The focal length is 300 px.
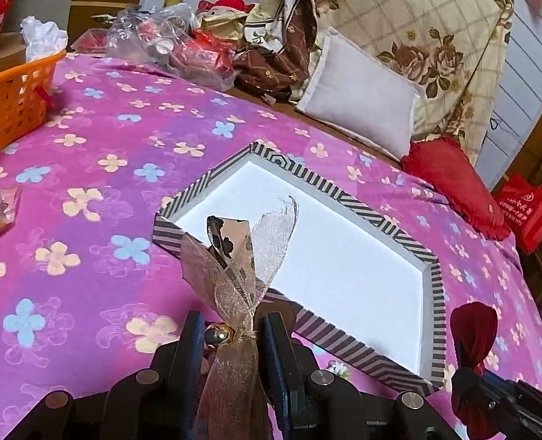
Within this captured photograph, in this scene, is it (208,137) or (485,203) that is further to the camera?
(485,203)

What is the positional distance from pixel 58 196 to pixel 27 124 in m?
0.182

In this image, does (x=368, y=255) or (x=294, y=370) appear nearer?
(x=294, y=370)

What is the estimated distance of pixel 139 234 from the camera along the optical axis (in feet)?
0.911

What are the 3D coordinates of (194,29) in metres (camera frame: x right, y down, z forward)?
(-0.212, -0.598, 0.775)

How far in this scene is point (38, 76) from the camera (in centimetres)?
28.2

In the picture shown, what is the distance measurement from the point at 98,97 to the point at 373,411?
579 mm

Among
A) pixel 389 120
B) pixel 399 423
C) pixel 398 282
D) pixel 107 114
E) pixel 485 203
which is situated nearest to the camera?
pixel 399 423

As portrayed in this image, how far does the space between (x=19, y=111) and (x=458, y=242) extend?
0.851m

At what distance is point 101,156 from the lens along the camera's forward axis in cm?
34.5

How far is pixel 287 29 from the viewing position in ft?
2.621

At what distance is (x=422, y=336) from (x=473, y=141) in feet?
3.294

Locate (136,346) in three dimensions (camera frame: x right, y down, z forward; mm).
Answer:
(-101, 96, 198)

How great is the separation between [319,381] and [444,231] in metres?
0.641

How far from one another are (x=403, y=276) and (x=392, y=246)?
0.052 m

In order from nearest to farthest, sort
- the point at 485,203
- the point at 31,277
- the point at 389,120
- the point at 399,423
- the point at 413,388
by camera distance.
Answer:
the point at 399,423
the point at 31,277
the point at 413,388
the point at 485,203
the point at 389,120

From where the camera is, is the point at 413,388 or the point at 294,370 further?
the point at 413,388

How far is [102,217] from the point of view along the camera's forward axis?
0.892ft

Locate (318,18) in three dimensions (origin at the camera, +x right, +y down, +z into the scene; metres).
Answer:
(0.168, -0.635, 0.787)

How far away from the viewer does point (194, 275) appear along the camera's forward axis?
13.8cm

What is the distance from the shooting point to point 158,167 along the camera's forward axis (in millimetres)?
368

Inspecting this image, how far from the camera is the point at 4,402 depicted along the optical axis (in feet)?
0.379

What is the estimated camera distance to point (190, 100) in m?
0.576
